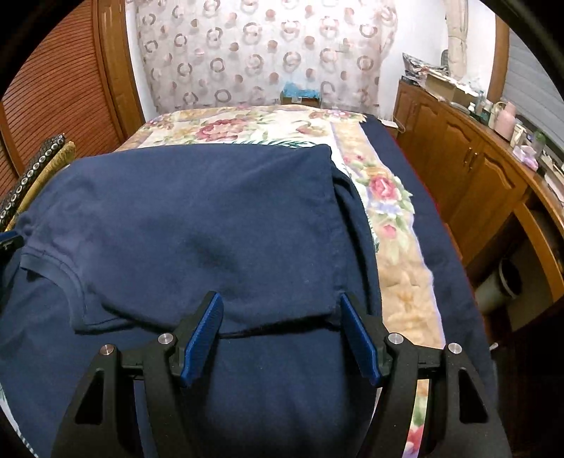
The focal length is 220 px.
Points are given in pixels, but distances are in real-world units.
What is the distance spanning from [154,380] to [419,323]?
18.44 inches

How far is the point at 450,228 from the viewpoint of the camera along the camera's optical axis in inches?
39.45

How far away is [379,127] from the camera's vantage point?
100.9 cm

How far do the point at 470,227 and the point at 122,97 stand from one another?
101.31 inches

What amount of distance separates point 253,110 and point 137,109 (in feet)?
4.380

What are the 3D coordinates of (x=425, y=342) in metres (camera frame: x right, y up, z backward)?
(0.288, -0.199, -0.343)

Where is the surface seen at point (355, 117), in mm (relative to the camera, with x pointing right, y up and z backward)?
(417, 714, -1074)

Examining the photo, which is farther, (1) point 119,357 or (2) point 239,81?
(2) point 239,81

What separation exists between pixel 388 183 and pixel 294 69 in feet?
4.607

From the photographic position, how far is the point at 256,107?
115.3 centimetres

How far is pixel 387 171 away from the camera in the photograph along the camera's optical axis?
0.711 metres

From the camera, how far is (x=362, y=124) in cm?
101.8

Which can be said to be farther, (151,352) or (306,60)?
(306,60)

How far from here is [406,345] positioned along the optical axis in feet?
0.228

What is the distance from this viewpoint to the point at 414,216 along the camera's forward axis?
0.563 metres

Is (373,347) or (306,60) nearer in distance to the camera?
(373,347)

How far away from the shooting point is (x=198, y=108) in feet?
5.400

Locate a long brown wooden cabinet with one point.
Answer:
[469, 175]
